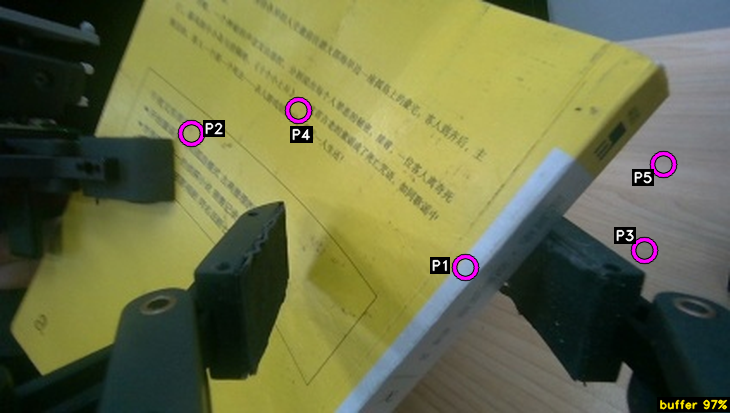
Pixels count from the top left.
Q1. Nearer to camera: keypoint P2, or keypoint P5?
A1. Keypoint P2.

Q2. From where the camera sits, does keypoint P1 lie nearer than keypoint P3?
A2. Yes.

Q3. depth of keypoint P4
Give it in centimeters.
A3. 11.7 cm.

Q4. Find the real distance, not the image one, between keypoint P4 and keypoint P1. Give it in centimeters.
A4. 6.9 cm.

